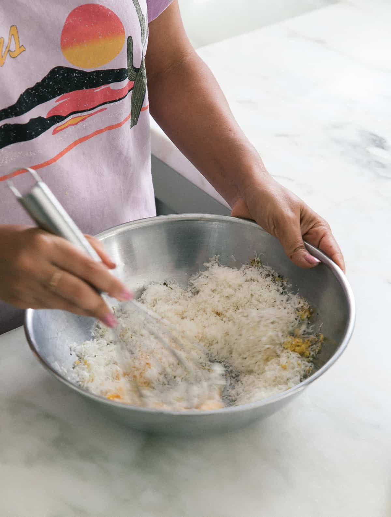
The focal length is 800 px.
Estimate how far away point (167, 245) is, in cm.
87.3
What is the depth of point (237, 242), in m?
0.87
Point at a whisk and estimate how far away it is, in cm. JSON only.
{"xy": [152, 322], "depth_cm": 80.3}
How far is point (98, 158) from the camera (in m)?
0.85
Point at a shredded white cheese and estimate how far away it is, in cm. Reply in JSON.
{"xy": [222, 332], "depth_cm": 81.0}
